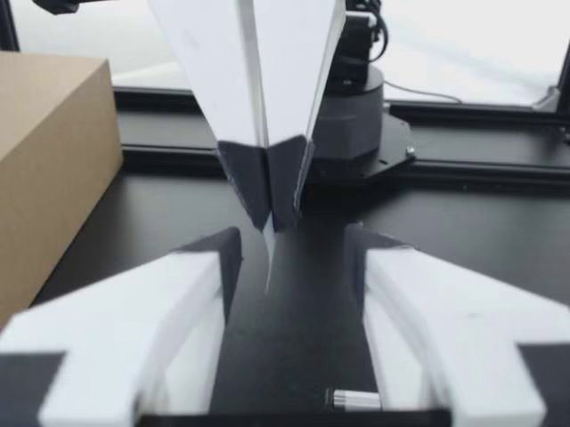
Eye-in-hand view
How far is the spot at (182, 184) from the spot at (435, 153)? (in centimetres) -> ~29.8 cm.
How far is the spot at (82, 136) from the spot at (15, 164)? (in centimetres) -> ~11.8 cm.
How far is the spot at (77, 273) from the spot at (439, 251)? (in centimetres) -> ~31.7 cm.
Guess how far the spot at (82, 136) is from the lens. (in centimetres) -> ~52.0 cm.
Where along the depth axis is the spot at (182, 184), counting from the camera? (in centimetres) -> ~60.6 cm.
I need to know if the spot at (439, 251) is closer than 110 cm to the camera. -> Yes.
How far away does the spot at (77, 273) sit from the point where this was shot? (in centimetres) -> ~47.9 cm.
How far from the camera would you say the spot at (303, 302) is? (in centimetres) -> ~45.9 cm.
